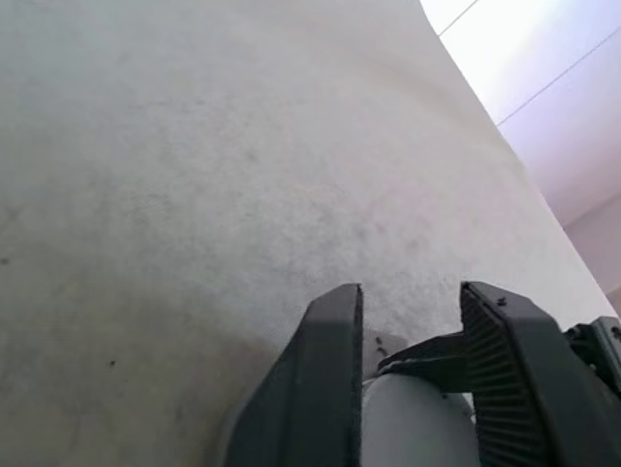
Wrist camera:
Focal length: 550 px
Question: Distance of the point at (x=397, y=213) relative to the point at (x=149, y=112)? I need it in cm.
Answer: 14.9 centimeters

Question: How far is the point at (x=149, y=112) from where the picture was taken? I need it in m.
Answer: 0.214 meters

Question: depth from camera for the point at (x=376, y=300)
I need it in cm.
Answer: 24.2 centimeters

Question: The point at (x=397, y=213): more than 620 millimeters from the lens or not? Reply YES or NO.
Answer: NO

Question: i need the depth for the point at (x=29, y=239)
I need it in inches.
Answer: 5.9 inches

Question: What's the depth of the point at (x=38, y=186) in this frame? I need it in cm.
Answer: 16.2 centimeters

